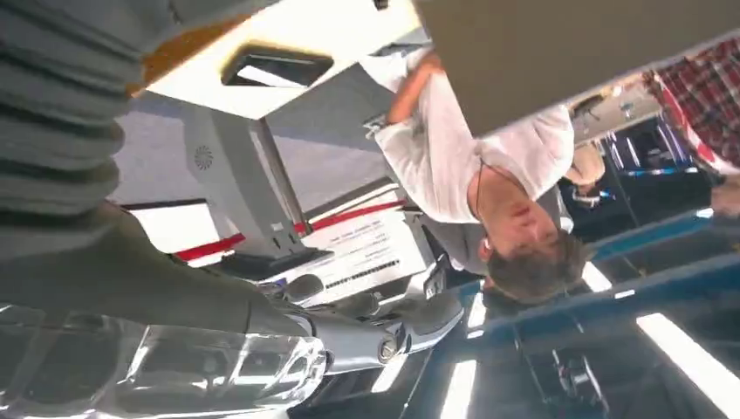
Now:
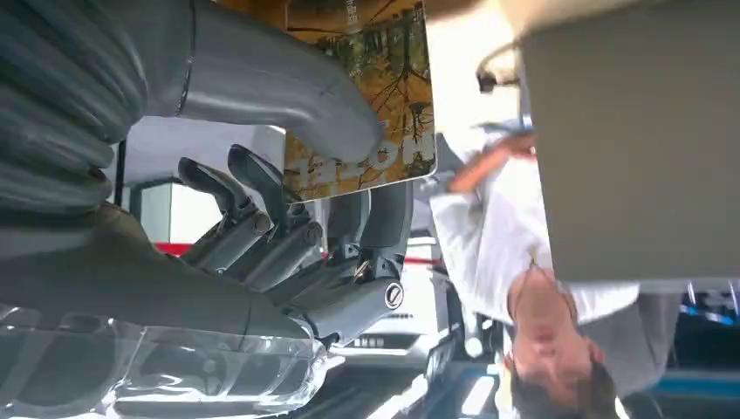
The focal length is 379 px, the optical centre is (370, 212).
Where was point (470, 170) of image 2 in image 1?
[403, 95]
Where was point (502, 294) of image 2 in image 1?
[462, 202]
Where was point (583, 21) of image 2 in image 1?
out of view
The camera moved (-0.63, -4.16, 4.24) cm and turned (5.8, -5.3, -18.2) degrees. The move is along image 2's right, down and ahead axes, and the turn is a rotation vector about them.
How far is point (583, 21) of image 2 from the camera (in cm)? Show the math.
In image 1: out of view, so can't triangulate
Depth by eye ≈ 31.5 cm
